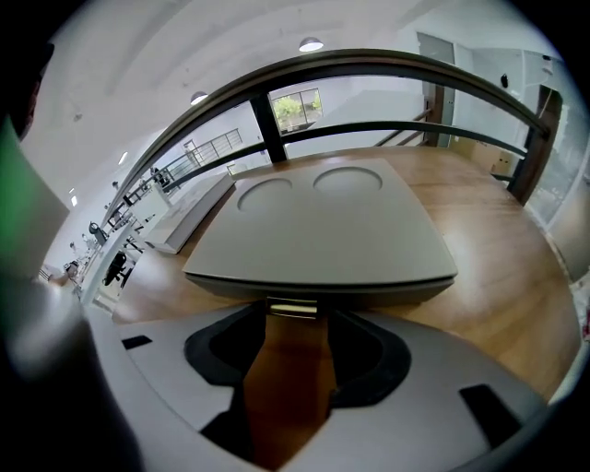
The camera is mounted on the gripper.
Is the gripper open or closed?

Partly open

Distance between the spot at pixel (392,229) and the box @ (323,221) please
No need to be exact.

2 inches

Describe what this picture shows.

A wide-angle view past a gripper's black-tipped fingers shows a flat grey case on a wooden surface, with a dark railing behind it and a bright white indoor space beyond.

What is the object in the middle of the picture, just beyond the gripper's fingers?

It is a flat grey box-like case with two round shapes on its top.

